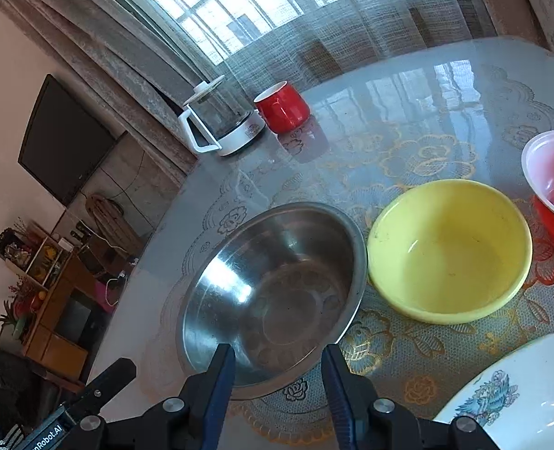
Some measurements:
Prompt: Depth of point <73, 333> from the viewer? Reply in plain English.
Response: Looks like 221.0 centimeters.

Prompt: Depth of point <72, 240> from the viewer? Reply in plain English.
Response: Looks like 215.4 centimeters.

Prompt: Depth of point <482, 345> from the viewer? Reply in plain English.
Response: Looks like 13.5 centimeters.

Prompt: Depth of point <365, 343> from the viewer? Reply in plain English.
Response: Looks like 18.7 centimeters.

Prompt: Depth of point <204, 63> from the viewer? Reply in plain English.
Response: Looks like 94.1 centimeters.

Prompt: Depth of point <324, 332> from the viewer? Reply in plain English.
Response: Looks like 21.2 centimeters.

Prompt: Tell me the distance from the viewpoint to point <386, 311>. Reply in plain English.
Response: Roughly 19.4 centimeters from the viewpoint.

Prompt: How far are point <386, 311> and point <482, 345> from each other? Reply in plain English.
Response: About 7.9 centimeters, straight-line.

